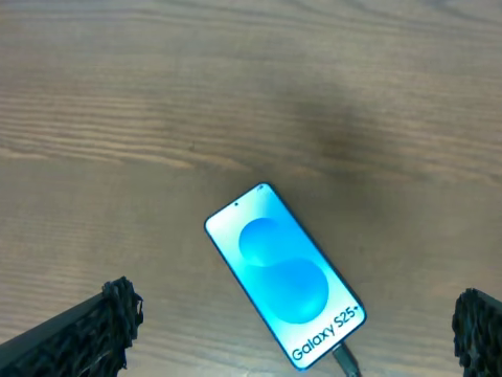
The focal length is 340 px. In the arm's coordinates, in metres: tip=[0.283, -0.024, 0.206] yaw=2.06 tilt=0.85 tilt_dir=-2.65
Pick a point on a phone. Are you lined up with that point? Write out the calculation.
Phone: pixel (306, 303)
Where the gripper would land if lowered straight down: (296, 324)
Gap right in the image ≈ 0.009 m
Gap up in the image ≈ 0.017 m
Image right, in the arm's axes = (cos(yaw), sin(yaw)) = (cos(2.06), sin(2.06)) = (-0.470, 0.883)
Image up, in the arm's axes = (-sin(yaw), cos(yaw)) = (-0.883, -0.470)
Move = gap right · image right + gap up · image up = 0.009 · (-0.470, 0.883) + 0.017 · (-0.883, -0.470) = (-0.019, 0.000) m
Target = tip + move = (0.283, -0.024) + (-0.019, 0.000) = (0.264, -0.024) m
Length of the move = √((-0.019)² + 0.000²) = 0.019 m
Lined up (within 0.02 m)? 0.019 < 0.02, so yes
